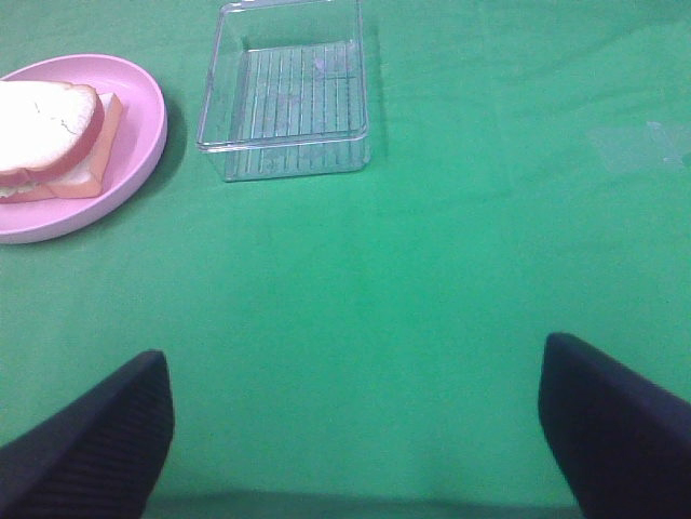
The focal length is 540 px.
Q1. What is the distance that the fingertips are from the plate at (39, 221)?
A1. Close to 396 millimeters.

